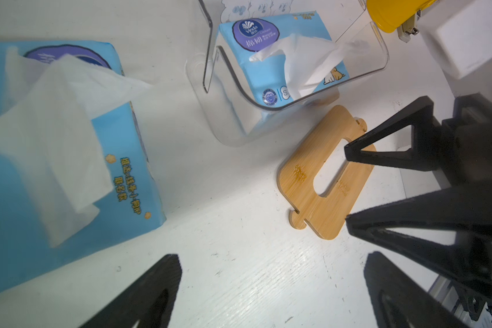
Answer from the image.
<question>How far to the side of the end effector does the loose blue pack at pixel x=74, y=160 lie? Reply in plain English.</question>
<answer>Centering the tool tip on the loose blue pack at pixel x=74, y=160 calls for a sideways translation of 8.0 cm left.</answer>
<question>What is the depth gap between the gripper fingertips and the loose blue pack at pixel x=74, y=160, along the approach direction only? Reply in plain English.</question>
<answer>The gripper's remaining advance to be level with the loose blue pack at pixel x=74, y=160 is 0.6 cm.</answer>
<question>Which way, up or down in the wrist camera picture, should the jaws move so they point straight at the loose blue pack at pixel x=74, y=160? Reply in plain English.</question>
<answer>To face the loose blue pack at pixel x=74, y=160 head-on, the arm should shift in its camera frame up.</answer>
